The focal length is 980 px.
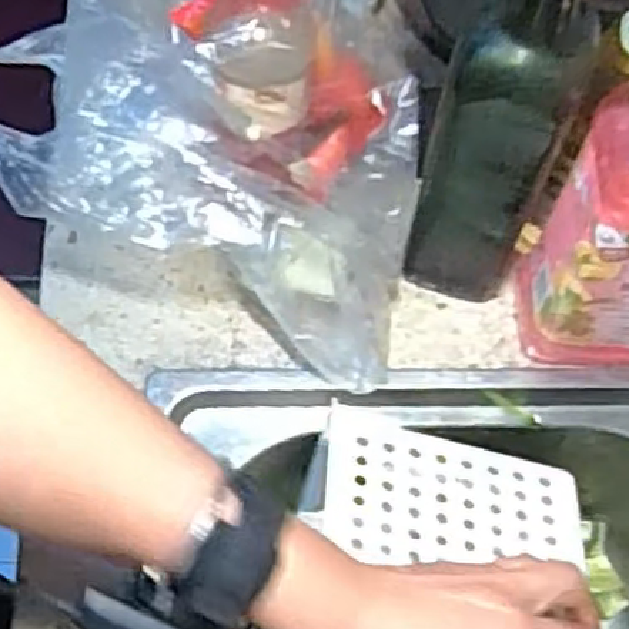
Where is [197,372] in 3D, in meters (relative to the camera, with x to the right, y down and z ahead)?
(-0.077, 0.038, 0.635)

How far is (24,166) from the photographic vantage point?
0.54 metres

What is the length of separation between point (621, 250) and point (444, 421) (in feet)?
0.59

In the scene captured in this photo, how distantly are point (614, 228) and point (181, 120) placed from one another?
9.79 inches

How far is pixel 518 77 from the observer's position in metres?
0.50

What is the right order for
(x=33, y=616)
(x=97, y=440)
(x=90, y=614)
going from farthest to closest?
(x=33, y=616), (x=90, y=614), (x=97, y=440)

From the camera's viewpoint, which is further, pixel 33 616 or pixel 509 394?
pixel 509 394

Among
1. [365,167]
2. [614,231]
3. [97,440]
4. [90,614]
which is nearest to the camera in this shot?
[97,440]

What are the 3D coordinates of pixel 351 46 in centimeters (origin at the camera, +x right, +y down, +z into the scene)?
(2.1, -15.7, 60.4)

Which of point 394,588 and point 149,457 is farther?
point 394,588

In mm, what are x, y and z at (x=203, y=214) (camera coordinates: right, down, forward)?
(-62, -54, 548)

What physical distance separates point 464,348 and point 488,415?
0.05 metres

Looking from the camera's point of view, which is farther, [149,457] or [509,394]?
[509,394]

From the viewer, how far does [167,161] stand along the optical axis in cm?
54.6

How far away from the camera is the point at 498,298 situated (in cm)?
67.0

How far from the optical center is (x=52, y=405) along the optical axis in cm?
34.8

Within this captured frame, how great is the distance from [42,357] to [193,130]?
263mm

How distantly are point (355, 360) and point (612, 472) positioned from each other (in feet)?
0.79

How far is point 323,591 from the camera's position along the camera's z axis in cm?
40.3

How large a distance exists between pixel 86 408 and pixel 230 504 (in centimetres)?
7.2

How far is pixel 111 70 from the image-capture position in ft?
1.81

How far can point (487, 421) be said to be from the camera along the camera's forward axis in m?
0.65

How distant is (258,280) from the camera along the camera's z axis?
0.57 metres
